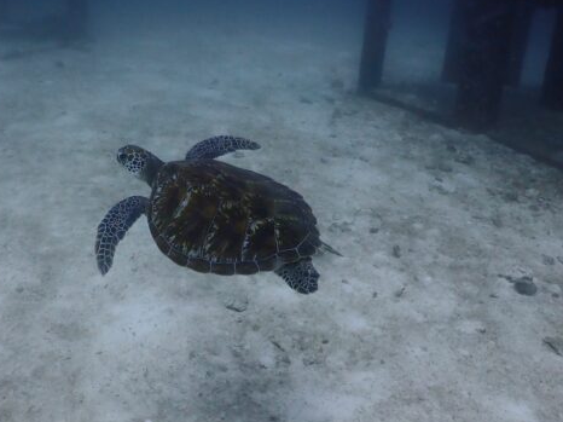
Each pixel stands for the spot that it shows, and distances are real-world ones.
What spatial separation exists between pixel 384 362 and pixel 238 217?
79.3 inches

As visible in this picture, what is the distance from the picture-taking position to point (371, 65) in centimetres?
1306

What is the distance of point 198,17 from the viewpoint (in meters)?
31.2

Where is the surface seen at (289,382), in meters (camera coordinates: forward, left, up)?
(4.28, -0.06, -1.56)

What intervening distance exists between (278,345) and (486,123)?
7709 millimetres

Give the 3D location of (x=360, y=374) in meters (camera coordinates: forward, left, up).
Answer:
(4.39, -0.72, -1.50)

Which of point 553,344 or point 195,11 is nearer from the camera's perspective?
point 553,344

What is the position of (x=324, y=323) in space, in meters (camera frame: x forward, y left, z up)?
(4.92, -0.44, -1.17)

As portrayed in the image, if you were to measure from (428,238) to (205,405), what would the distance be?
3.84 m

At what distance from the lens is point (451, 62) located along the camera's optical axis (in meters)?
14.2

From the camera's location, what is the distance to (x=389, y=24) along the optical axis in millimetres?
12649

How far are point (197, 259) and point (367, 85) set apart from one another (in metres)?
10.6

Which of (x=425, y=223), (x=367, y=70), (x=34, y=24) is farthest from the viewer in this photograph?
(x=34, y=24)

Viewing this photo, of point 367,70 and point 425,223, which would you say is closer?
point 425,223

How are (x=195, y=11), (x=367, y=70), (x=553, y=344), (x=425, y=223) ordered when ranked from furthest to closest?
(x=195, y=11), (x=367, y=70), (x=425, y=223), (x=553, y=344)

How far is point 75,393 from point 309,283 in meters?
2.26

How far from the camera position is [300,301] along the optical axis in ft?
17.0

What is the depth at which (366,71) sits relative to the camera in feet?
43.0

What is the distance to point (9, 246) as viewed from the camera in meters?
5.65

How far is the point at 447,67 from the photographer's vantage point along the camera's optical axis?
14.3 meters

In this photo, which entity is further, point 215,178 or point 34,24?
point 34,24

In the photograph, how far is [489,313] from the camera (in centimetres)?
523

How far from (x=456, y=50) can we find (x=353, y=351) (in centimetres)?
1202
